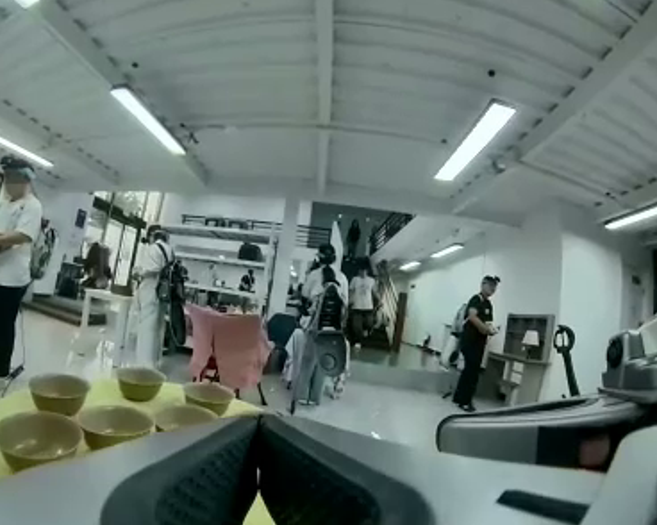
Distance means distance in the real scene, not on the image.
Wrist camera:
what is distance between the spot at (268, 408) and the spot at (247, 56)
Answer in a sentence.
They're about 3.2 m apart.
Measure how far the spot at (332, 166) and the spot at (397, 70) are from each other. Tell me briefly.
1.9 m
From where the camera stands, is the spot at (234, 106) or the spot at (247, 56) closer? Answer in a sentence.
Pretty sure it's the spot at (247, 56).
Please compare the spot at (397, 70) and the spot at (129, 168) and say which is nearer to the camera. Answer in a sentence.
The spot at (397, 70) is closer to the camera.
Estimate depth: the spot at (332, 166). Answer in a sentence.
It's about 3.9 m away.
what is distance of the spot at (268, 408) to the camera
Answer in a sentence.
Its depth is about 2.3 m.
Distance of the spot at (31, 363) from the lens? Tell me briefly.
Estimated at 1.5 m.
